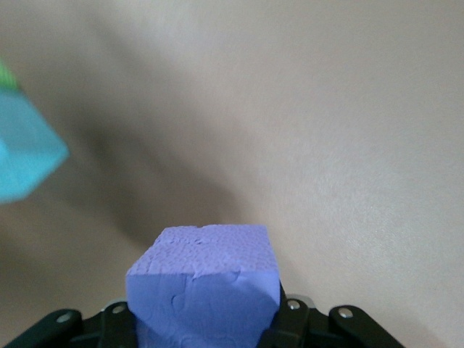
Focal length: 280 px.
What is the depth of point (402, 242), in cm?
21.9
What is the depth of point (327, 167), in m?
0.218
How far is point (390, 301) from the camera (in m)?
0.223
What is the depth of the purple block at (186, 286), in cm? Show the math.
Physical size ≈ 5.6 cm
Endpoints: (126, 286), (279, 286)
Size in pixels = 279 - 126 = 153 px
Distance from the camera = focal length * physical size / size in pixels = 280 * 5.6 / 153 = 10.2 cm
